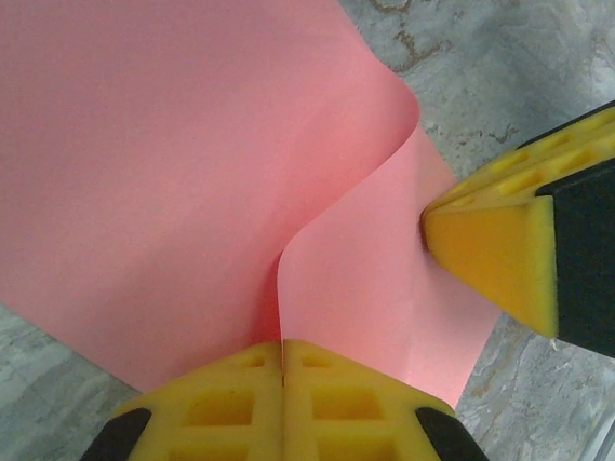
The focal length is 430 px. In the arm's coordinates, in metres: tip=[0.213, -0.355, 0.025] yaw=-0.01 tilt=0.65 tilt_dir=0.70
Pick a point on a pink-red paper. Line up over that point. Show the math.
Pink-red paper: at (162, 119)
Going straight down, the gripper lands at: (258, 349)
Offset right in the picture ≈ -0.024 m
Offset up in the picture ≈ 0.053 m
Picture right, in the arm's axes = (cos(yaw), sin(yaw)) = (cos(-0.01), sin(-0.01)) = (1.000, -0.010)
Picture up, in the arm's axes = (-sin(yaw), cos(yaw)) = (0.010, 1.000)
Move = offset right × picture right + offset up × picture up = -0.024 × (1.000, -0.010) + 0.053 × (0.010, 1.000) = (-0.023, 0.053) m
Goal = tip + move = (0.213, -0.355) + (-0.023, 0.053) = (0.190, -0.302) m
Length of the move = √((-0.023)² + 0.053²) = 0.058 m
Lined up to begin with (within 0.02 m)? 0.058 ≥ 0.02, so no
